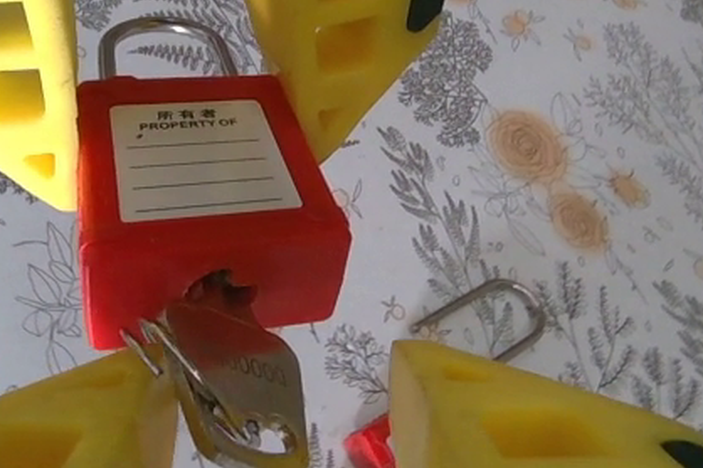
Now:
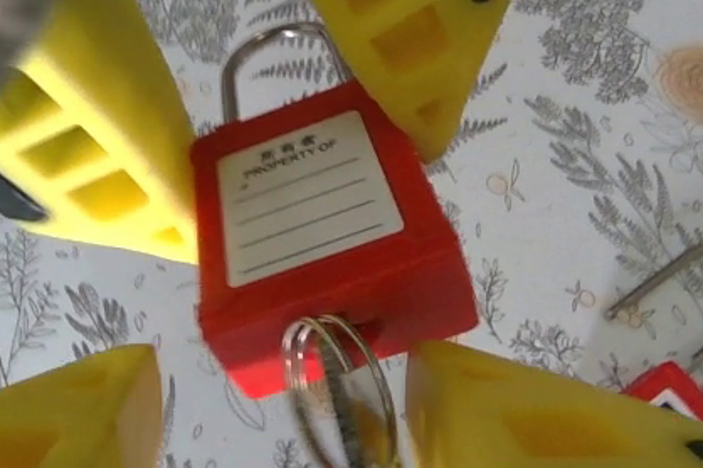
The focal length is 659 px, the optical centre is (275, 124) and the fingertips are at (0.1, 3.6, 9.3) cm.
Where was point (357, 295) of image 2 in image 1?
[249, 256]
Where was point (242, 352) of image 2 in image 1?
[124, 284]
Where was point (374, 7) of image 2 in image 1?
[333, 0]
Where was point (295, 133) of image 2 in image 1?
[195, 104]
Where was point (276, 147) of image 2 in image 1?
[175, 110]
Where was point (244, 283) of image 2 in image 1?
[137, 221]
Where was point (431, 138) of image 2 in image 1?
[322, 141]
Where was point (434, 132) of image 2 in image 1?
[327, 136]
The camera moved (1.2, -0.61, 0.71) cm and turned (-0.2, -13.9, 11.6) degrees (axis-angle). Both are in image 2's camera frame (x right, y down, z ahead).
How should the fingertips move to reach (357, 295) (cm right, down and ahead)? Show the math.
Same point in image 1: (249, 256)
Lens distortion: small
With the camera's turn undone = (249, 256) rotated by (0.2, 13.9, -11.6) degrees = (438, 243)
Shift in x = 438 − 357 = 81 px
Pixels from centre = 438 − 275 = 163 px
Depth = (focal length × move right − pixels from centre × move ahead) / shift = (659 × 1.2 − 163 × 0.71) / 81 = (790.8 − 115.73) / 81 = 675.07 / 81 = 8.3 cm
Right of the camera = (x − centre x) × depth / focal length = (357 − 275) × 8.3 / 659 = 1.0 cm
Down from the camera = (y − centre y) × depth / focal length = (295 − 124) × 8.3 / 659 = 2.2 cm
From the fingertips = (right, down, depth) − fingertips = (1.0, 2.2, 8.3) − (0.1, 3.6, 9.3) = (0.9, -1.4, -1.0) cm
Would closing now pinch that exact spot? maybe
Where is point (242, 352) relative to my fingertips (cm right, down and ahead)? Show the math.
Same point in image 1: (124, 284)
Lens distortion: small
With the camera's turn undone = (124, 284) rotated by (0.2, 13.9, -11.6) degrees = (319, 289)
Shift in x = 319 − 242 = 77 px
Pixels from centre = 319 − 275 = 44 px
Depth = (focal length × move right − pixels from centre × move ahead) / shift = (659 × 1.2 − 44 × 0.71) / 77 = (790.8 − 31.24) / 77 = 759.56 / 77 = 9.9 cm
Right of the camera = (x − centre x) × depth / focal length = (242 − 275) × 9.9 / 659 = -0.5 cm
Down from the camera = (y − centre y) × depth / focal length = (352 − 124) × 9.9 / 659 = 3.4 cm
From the fingertips = (right, down, depth) − fingertips = (-0.5, 3.4, 9.9) − (0.1, 3.6, 9.3) = (-0.6, -0.2, 0.6) cm
Would closing now pinch that exact spot? maybe
